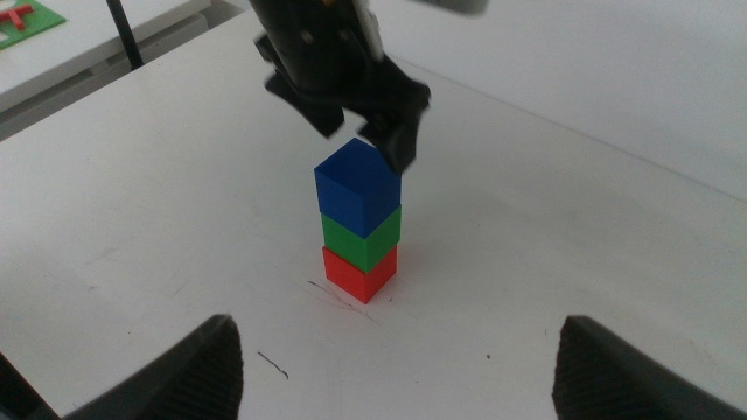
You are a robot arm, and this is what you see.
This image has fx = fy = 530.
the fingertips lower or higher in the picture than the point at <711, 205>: Lower.
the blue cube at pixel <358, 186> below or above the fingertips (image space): Above.
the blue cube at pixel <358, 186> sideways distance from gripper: Left: 2 cm.
